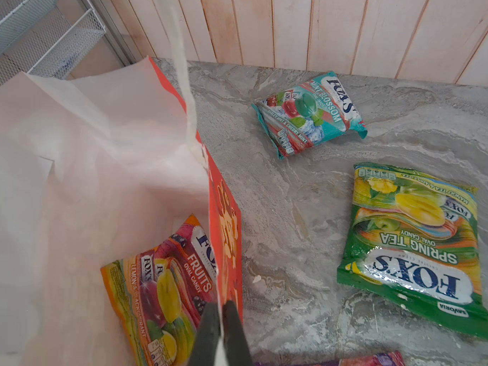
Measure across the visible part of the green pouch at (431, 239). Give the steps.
Real span: about 15.3 cm
Edges: (410, 310), (449, 183)
Span in pixels = sqrt((449 - 410)^2 + (310 - 183)^2) = 133 px
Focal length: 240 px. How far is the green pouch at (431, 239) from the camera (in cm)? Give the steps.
Depth = focal length * real span / span in pixels = 240 * 15.3 / 133 = 27.6 cm
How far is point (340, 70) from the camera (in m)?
0.433
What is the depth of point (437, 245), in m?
0.258
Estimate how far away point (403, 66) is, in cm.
38.1
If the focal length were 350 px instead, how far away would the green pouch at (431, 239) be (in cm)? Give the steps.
Depth = focal length * real span / span in pixels = 350 * 15.3 / 133 = 40.3 cm
